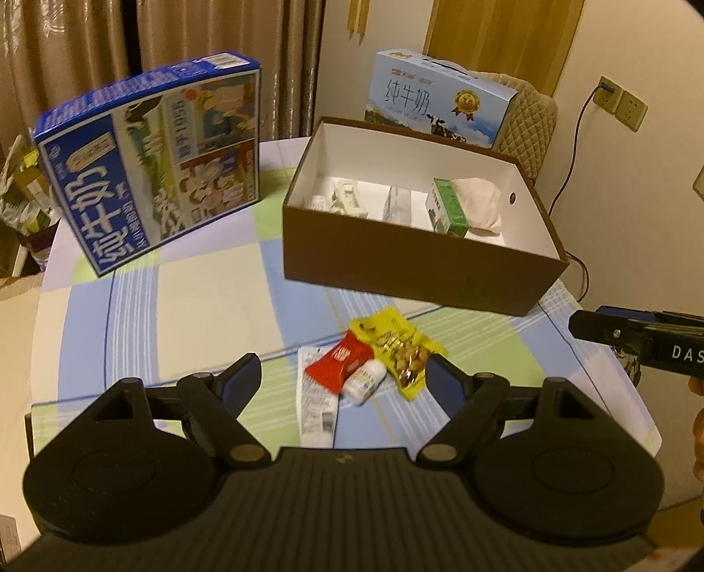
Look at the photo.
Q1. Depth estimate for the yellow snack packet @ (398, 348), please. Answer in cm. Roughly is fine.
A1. I'd estimate 35 centimeters.

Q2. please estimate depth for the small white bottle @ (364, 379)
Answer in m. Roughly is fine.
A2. It's roughly 0.32 meters from the lens.

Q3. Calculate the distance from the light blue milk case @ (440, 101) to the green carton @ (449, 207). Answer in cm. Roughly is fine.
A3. Best guess: 24 centimeters.

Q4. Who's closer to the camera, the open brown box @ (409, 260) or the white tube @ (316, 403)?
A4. The nearer one is the white tube.

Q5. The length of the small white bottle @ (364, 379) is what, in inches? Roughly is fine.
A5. Looks like 2 inches.

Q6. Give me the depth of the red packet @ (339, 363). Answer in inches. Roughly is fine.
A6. The red packet @ (339, 363) sits about 12 inches away.

